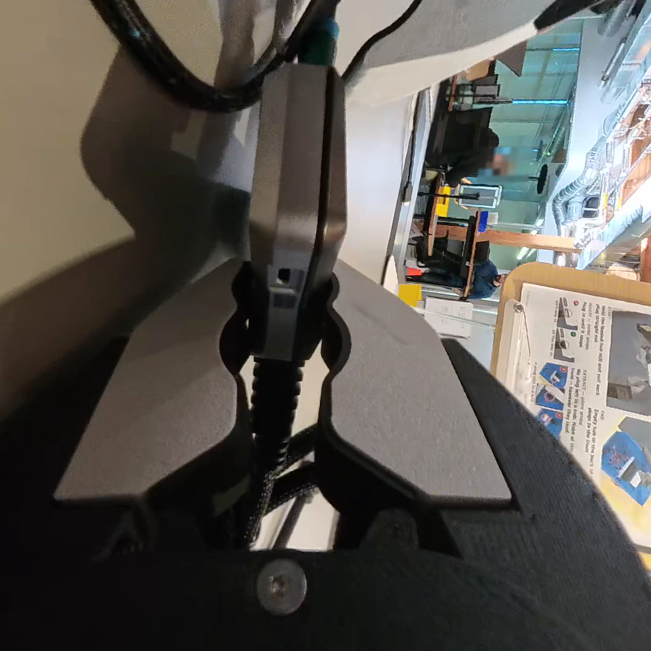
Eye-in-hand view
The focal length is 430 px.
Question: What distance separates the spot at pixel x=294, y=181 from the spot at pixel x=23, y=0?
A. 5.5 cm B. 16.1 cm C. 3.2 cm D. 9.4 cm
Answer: A

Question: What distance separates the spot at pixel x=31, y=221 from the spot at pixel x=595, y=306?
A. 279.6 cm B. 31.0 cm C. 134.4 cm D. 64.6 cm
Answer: D

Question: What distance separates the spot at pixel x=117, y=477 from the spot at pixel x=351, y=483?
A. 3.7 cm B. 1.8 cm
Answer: A

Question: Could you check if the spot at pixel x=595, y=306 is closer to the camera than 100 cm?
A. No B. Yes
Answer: B

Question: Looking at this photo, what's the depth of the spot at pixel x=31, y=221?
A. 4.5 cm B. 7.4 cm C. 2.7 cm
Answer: B

